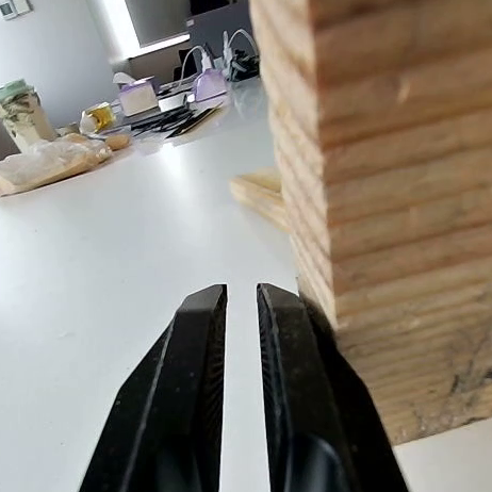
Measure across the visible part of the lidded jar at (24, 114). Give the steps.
Physical size ≈ 7.5 cm
Edges: (3, 124), (41, 107)
Size in the image = √((41 - 3)² + (124 - 107)²) = 42 px
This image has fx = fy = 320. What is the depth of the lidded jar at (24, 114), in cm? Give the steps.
Depth = focal length · physical size / size in the image = 320 · 7.5 / 42 = 57.1 cm
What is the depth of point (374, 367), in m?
0.077
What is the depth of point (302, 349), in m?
0.066
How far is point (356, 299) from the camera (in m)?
0.064
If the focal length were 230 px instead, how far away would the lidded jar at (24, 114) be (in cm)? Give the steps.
Depth = focal length · physical size / size in the image = 230 · 7.5 / 42 = 41.1 cm
